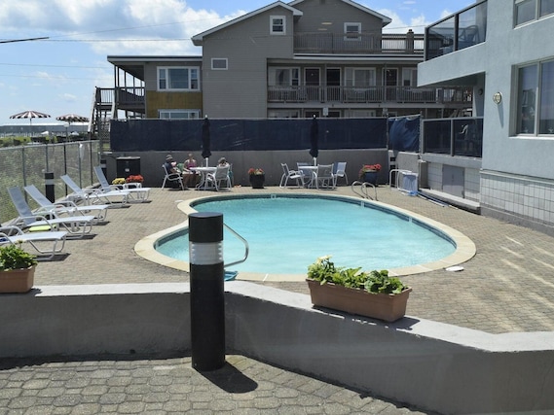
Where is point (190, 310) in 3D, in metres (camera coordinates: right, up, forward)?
(-0.71, -0.85, 4.86)

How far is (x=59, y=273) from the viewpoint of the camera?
798cm

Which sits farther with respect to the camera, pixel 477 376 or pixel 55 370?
pixel 55 370

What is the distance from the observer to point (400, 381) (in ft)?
13.8

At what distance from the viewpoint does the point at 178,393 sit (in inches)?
168

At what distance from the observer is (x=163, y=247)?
10.7 m

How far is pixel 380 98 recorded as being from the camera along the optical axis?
1415 inches

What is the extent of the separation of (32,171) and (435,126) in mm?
11523

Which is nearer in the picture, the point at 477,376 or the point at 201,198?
the point at 477,376

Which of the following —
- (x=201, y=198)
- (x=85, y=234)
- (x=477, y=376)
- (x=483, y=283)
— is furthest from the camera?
(x=201, y=198)

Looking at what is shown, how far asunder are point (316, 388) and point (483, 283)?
3.72 m

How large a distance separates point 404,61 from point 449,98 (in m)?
3.59

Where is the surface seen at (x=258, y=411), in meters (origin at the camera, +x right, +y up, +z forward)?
(-0.13, -1.39, 4.00)

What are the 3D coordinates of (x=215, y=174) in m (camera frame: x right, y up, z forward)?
(-2.08, 1.12, 20.03)

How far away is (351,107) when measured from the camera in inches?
1419

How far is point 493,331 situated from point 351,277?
1742 mm

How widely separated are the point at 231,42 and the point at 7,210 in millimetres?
22692

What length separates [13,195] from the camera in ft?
36.0

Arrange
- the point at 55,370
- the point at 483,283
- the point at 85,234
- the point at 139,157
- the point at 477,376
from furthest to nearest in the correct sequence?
the point at 139,157, the point at 85,234, the point at 483,283, the point at 55,370, the point at 477,376

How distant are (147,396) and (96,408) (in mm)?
356

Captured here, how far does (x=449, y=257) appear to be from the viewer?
29.1 ft

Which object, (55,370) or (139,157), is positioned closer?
(55,370)

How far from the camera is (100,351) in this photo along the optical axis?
5.02 m
